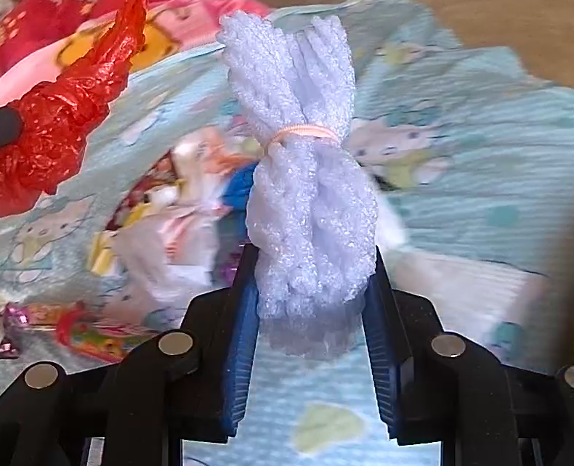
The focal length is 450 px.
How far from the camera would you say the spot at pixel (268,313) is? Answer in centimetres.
Estimated at 11.1 cm.
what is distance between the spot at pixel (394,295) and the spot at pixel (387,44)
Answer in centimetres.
~44.0 cm
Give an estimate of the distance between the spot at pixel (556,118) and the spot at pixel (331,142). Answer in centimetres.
It's about 28.9 cm.
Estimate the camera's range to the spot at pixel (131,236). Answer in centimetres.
Around 27.4 cm.
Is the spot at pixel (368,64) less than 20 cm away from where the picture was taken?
No
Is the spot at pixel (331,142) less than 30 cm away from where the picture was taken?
Yes
